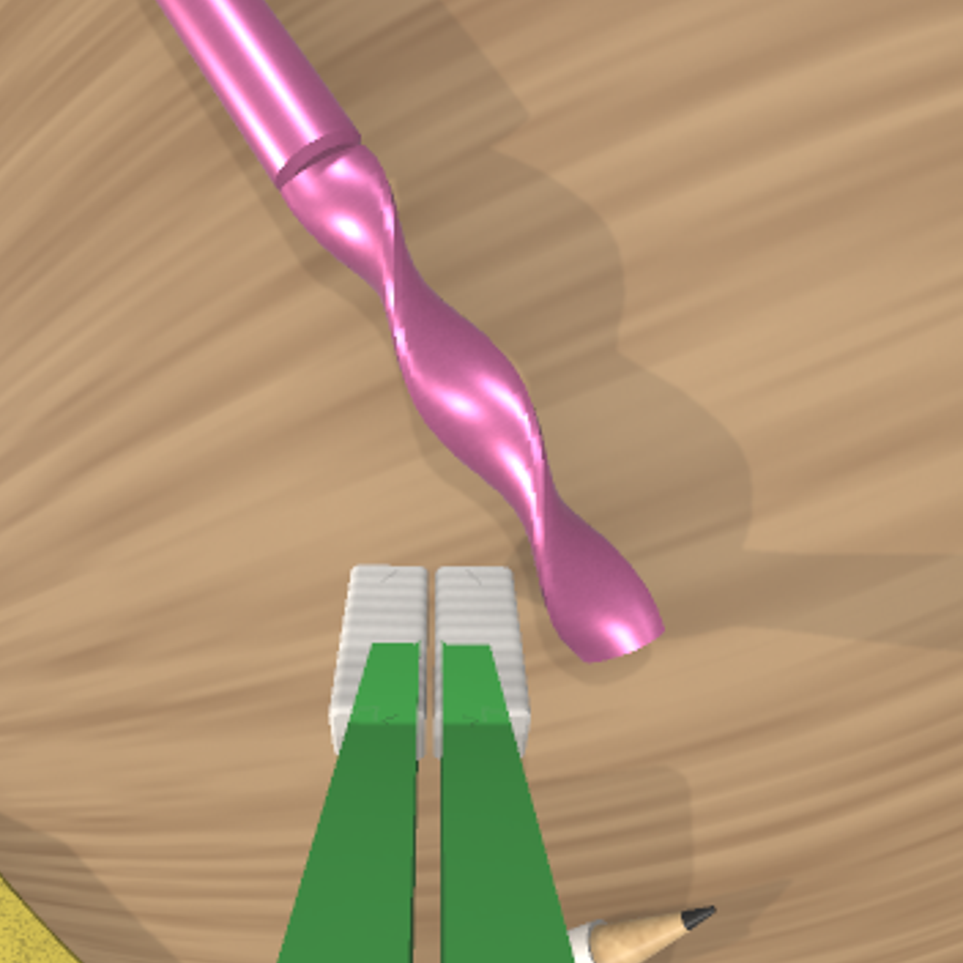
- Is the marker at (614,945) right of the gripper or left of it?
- Right
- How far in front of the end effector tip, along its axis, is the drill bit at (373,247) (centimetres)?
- About 0.9 cm
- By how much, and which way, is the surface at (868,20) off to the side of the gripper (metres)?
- Right 0.052 m
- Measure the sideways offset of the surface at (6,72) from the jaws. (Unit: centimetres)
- Left 7.6 cm
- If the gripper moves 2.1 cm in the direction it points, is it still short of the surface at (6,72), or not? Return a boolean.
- True
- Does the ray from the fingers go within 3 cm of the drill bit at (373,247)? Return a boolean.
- False
